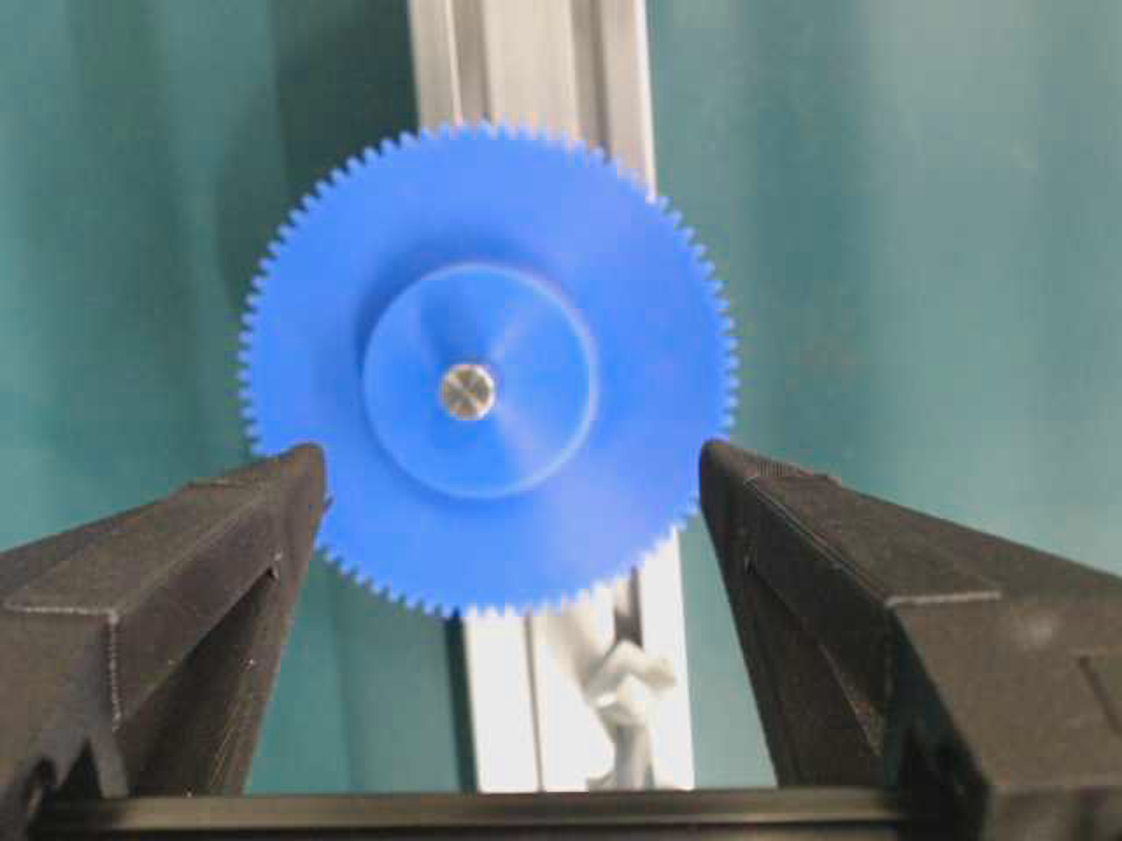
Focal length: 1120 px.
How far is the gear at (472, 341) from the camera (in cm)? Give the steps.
Real span: about 11.5 cm
Edges: (348, 161), (630, 569)
Apparent span = sqrt((630 - 348)^2 + (569 - 161)^2) = 496 px
Distance = focal length * real span / apparent span = 1120 * 11.5 / 496 = 26.0 cm
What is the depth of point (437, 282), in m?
0.25
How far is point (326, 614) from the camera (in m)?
0.31
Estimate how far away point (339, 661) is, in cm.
31.4
